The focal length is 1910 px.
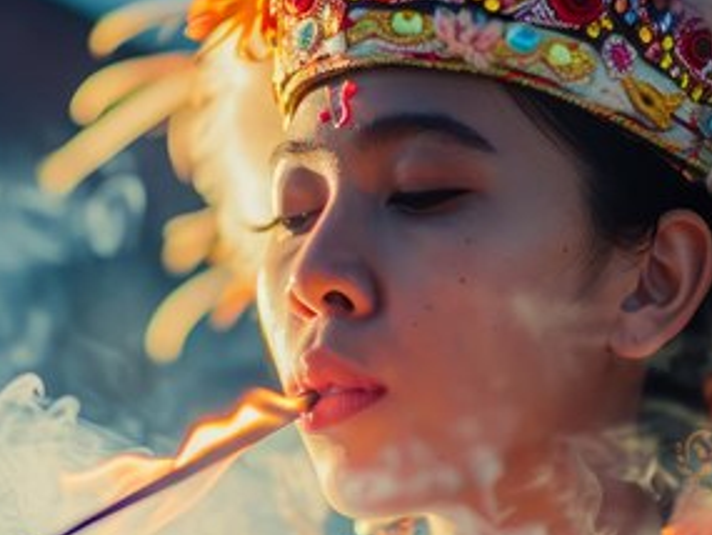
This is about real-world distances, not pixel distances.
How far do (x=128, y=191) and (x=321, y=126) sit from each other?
2.46m

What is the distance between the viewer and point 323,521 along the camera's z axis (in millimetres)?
2825

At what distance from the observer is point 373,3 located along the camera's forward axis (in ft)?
7.14

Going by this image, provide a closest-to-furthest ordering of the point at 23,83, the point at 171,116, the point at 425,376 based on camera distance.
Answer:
1. the point at 425,376
2. the point at 171,116
3. the point at 23,83

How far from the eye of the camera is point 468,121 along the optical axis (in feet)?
6.95

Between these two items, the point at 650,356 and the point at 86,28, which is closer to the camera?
the point at 650,356

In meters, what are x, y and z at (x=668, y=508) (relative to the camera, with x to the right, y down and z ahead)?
(0.38, 0.29, 2.32)

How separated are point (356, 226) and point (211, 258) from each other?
803 mm

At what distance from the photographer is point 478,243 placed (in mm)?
2078

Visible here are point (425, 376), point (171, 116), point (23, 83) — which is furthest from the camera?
point (23, 83)

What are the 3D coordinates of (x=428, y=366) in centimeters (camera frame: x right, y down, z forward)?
(8, 11, 207)

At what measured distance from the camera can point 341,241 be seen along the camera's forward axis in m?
2.08

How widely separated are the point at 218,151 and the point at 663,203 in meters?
0.77

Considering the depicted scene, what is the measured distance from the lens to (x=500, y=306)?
6.83 feet

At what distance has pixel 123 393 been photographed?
382cm

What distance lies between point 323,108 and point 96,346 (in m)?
2.09

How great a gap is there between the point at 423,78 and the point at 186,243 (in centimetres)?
78

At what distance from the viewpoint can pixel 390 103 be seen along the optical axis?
2143 millimetres

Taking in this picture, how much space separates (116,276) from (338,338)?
8.89ft

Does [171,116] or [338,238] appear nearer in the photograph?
[338,238]

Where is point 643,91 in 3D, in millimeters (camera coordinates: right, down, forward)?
(326, -200, 2160)

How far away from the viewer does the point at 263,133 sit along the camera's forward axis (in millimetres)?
2621

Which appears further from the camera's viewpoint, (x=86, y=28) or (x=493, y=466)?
(x=86, y=28)
